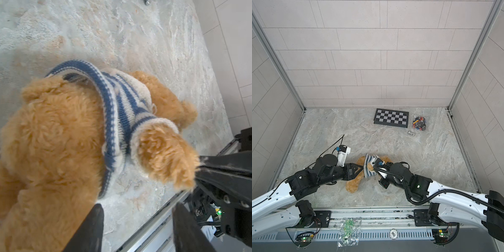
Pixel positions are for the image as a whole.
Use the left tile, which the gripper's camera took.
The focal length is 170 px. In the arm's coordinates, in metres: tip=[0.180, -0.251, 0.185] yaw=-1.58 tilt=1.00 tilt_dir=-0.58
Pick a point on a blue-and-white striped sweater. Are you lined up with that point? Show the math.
Blue-and-white striped sweater: pixel (123, 105)
Going straight down, the gripper lands at: (93, 203)
Gap right in the picture ≈ 0.017 m
Gap up in the picture ≈ 0.072 m
Picture right, in the arm's axes = (cos(yaw), sin(yaw)) = (cos(-1.58), sin(-1.58)) = (-0.009, -1.000)
Picture up, in the arm's axes = (-sin(yaw), cos(yaw)) = (1.000, -0.009)
Move = gap right × picture right + gap up × picture up = 0.017 × (-0.009, -1.000) + 0.072 × (1.000, -0.009) = (0.072, -0.018) m
Target = tip + move = (0.180, -0.251) + (0.072, -0.018) = (0.252, -0.269) m
Distance to move = √(0.072² + (-0.018)²) = 0.074 m
Lined up (within 0.02 m)? 0.074 ≥ 0.02, so no
